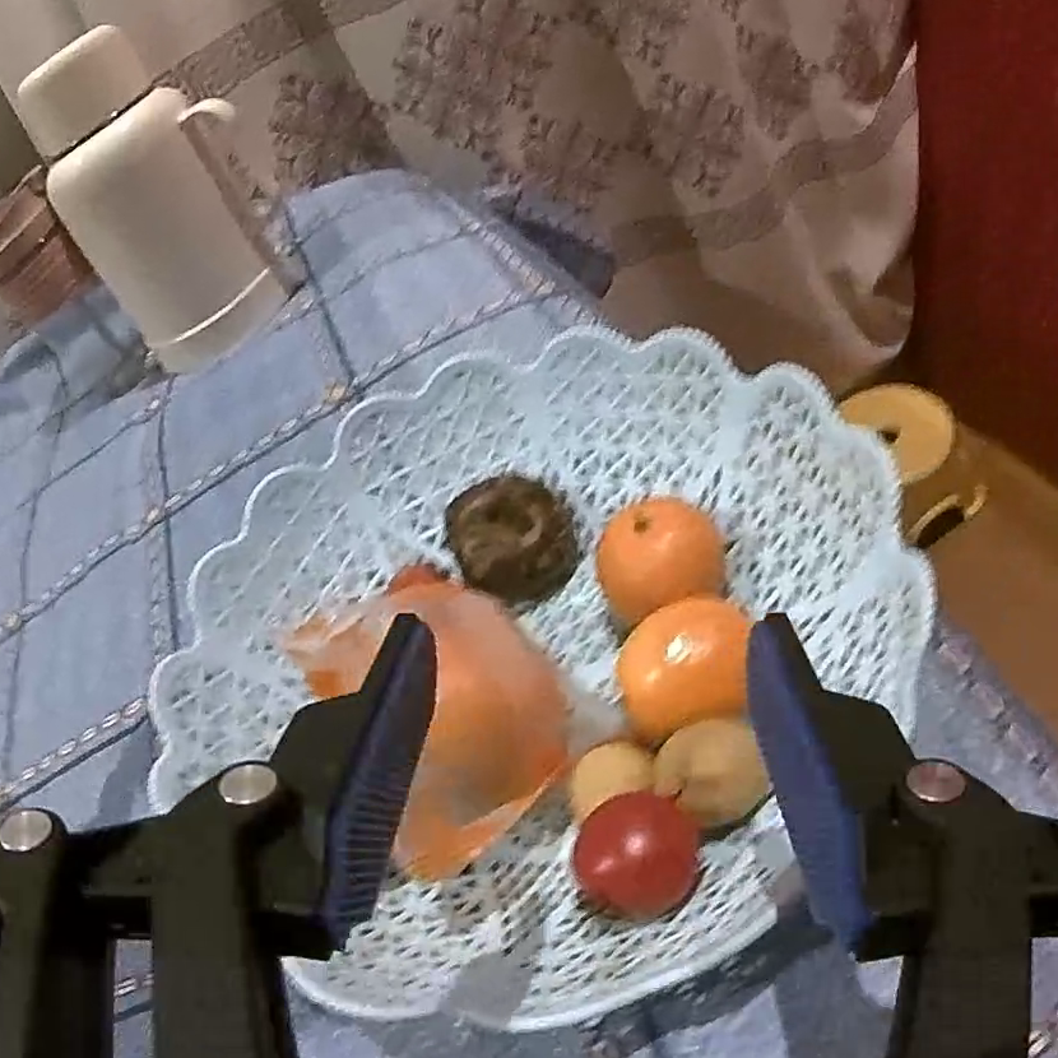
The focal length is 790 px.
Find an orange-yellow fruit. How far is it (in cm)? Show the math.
Pixel: (659, 555)
Opposite edges: (597, 577), (719, 534)
Size in the image = sqrt((719 - 597)^2 + (577 - 534)^2) = 129 px
Actual size: about 3.7 cm
Depth = focal length * actual size / size in the image = 790 * 3.7 / 129 = 22.7 cm
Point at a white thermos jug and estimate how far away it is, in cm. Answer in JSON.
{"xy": [135, 191], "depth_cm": 42.8}
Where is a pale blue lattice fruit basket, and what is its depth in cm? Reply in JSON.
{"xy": [609, 416], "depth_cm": 26.9}
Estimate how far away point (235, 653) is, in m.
0.226
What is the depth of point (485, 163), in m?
0.697
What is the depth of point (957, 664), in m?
0.190
